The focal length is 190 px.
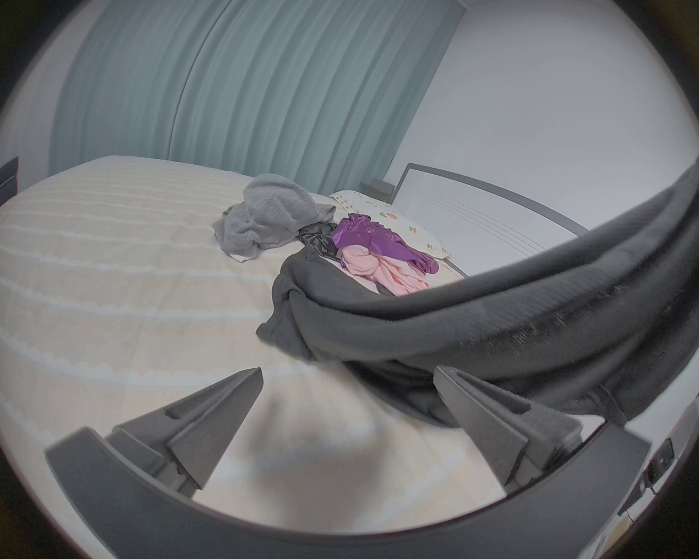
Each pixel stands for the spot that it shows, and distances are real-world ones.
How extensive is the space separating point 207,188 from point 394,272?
655mm

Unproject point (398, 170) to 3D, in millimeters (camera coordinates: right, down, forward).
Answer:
(400, -877, 1358)

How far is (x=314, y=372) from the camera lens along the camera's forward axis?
18.3 centimetres

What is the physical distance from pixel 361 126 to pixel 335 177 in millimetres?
465

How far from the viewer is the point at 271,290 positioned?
0.26 m

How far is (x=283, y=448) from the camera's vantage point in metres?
0.11

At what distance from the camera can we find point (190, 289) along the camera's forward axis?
192 millimetres

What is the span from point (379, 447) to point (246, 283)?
10.01 inches

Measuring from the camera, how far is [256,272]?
0.28 metres

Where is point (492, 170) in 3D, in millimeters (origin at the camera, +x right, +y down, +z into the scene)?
(697, -528, 700)

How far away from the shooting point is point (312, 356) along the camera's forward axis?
193mm

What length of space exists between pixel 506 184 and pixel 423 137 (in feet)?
2.66

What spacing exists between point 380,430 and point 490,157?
1161 millimetres

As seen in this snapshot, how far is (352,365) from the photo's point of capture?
0.640ft

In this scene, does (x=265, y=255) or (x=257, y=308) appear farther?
(x=265, y=255)

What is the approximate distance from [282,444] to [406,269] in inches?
14.54

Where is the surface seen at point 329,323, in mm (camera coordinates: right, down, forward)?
(-16, 37, 155)

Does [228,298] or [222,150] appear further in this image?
[222,150]

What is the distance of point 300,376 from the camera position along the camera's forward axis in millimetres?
173

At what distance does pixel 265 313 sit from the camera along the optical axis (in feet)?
0.72

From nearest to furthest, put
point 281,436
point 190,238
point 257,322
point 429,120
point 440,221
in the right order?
point 281,436 < point 257,322 < point 190,238 < point 440,221 < point 429,120

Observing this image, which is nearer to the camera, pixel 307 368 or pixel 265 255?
pixel 307 368

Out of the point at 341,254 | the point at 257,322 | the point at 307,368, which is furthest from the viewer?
the point at 341,254
